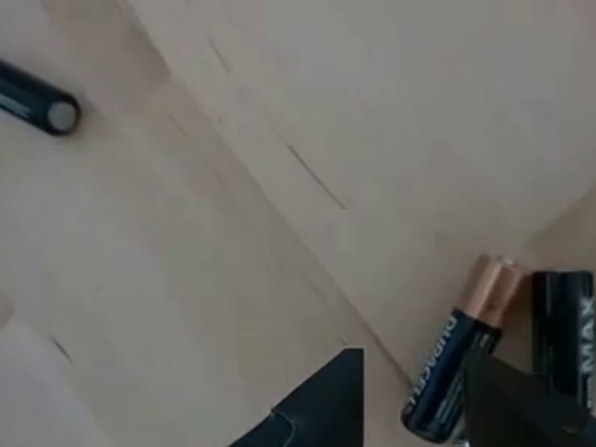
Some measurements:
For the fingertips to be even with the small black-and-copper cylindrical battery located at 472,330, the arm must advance 13 mm.
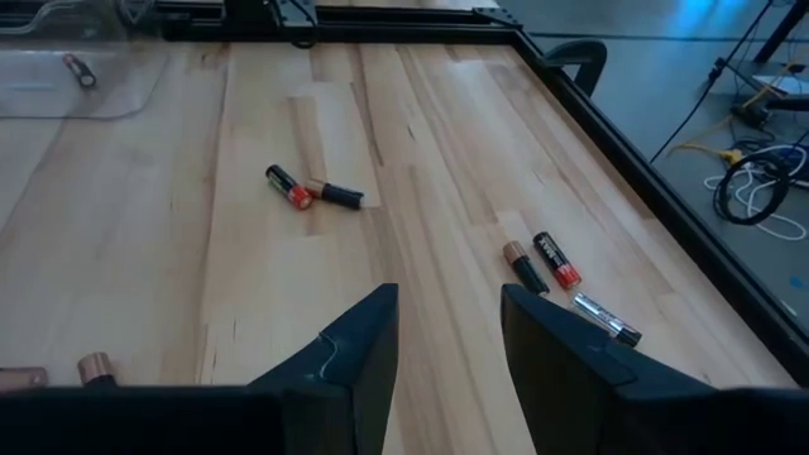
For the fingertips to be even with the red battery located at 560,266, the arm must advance 185 mm.
